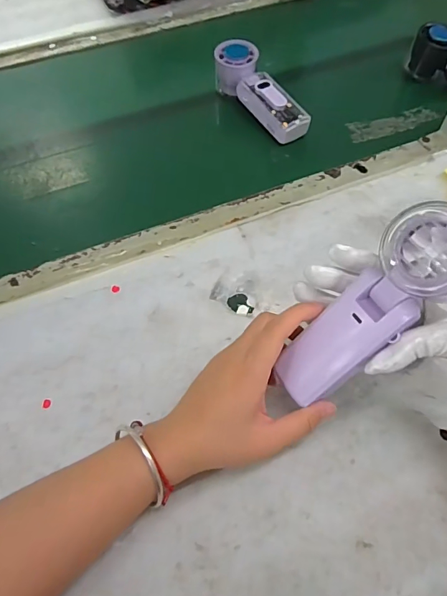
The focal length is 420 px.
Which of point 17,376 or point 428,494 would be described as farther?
point 17,376

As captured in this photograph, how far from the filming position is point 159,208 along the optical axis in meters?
0.69

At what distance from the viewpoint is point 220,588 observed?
0.946 feet

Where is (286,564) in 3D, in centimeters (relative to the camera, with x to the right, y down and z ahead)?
(4.3, 18.4, 29.0)

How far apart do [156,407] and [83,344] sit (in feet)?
0.31

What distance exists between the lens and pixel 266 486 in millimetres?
314

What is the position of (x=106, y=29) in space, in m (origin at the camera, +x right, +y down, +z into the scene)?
(-0.196, -0.449, 0.704)

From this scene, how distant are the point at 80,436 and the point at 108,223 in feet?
1.26

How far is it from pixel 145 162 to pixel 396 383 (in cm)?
49.4

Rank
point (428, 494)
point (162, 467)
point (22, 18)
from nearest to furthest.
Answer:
1. point (162, 467)
2. point (428, 494)
3. point (22, 18)

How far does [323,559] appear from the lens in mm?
287

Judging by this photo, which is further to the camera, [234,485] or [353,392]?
[353,392]

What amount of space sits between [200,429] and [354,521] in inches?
5.17

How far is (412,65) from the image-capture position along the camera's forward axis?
0.63 metres

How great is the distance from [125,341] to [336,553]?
0.778ft

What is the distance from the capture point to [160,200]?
0.68 metres

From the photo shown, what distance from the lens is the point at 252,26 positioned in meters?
0.84

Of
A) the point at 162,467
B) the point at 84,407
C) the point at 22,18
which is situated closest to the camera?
the point at 162,467

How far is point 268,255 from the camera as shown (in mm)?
439

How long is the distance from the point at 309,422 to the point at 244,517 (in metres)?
0.09

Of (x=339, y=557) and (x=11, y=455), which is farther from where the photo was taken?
(x=11, y=455)

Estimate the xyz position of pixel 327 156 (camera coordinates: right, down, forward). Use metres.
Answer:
(0.198, -0.269, 0.799)

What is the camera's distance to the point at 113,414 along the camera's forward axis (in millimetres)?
353
